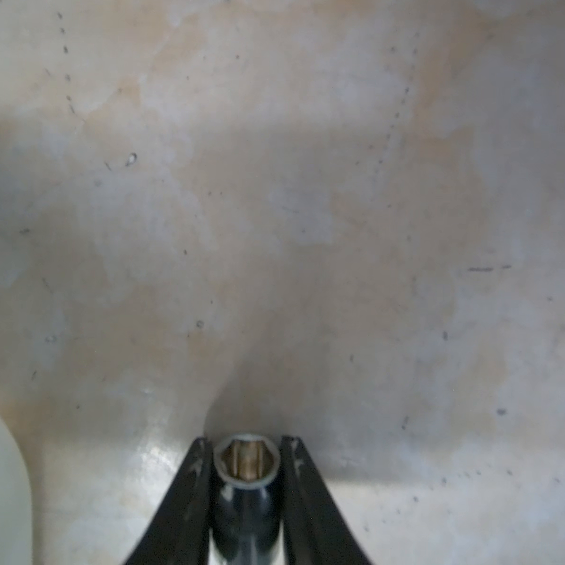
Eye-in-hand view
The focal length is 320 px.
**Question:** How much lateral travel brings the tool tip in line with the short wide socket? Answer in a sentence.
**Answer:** Compared with the fingertips, the short wide socket sits off to the side by 0.5 centimetres to the right.

